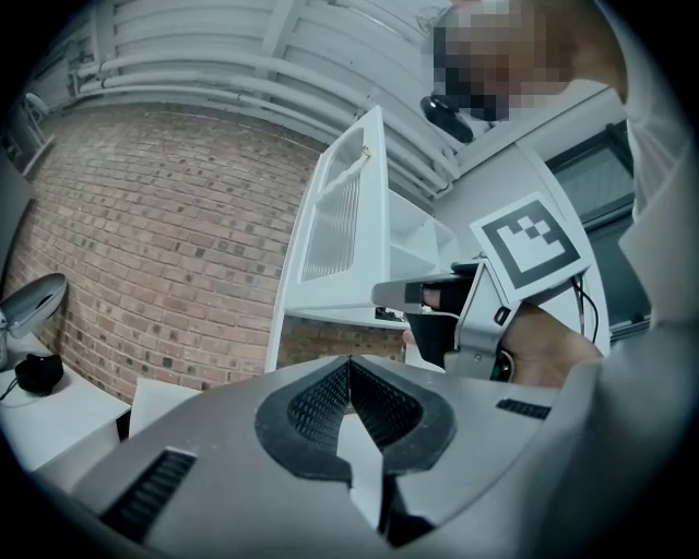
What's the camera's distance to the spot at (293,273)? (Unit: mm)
Estimated at 409 millimetres.
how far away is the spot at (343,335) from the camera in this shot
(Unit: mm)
It's about 788 millimetres away.
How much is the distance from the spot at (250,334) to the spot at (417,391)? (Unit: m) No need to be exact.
I get 0.71 metres.
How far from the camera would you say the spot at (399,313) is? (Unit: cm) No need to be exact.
87 centimetres from the camera.
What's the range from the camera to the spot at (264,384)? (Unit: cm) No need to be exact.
Approximately 7 centimetres.
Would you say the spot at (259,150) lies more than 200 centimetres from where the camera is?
No.
